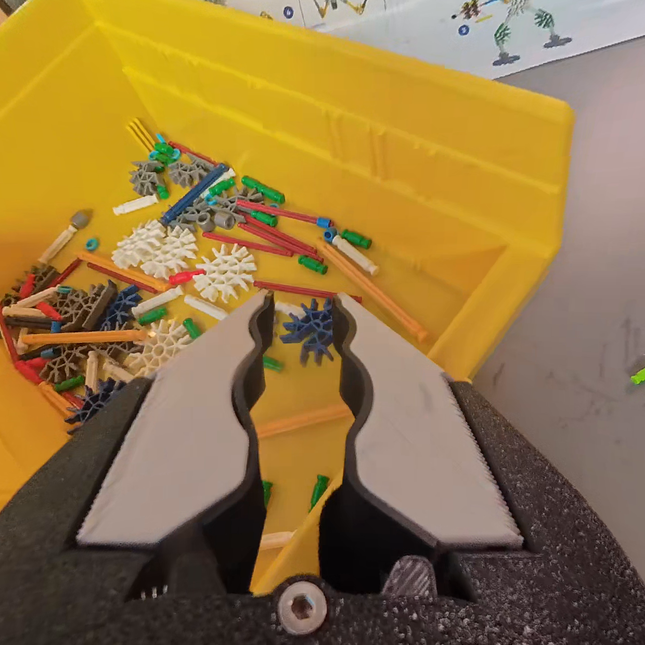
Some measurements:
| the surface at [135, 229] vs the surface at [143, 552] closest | surface at [143, 552] |
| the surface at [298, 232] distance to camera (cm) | 25 |
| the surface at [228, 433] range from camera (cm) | 8 |
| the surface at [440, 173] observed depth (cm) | 17 |
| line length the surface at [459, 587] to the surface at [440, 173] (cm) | 15 |
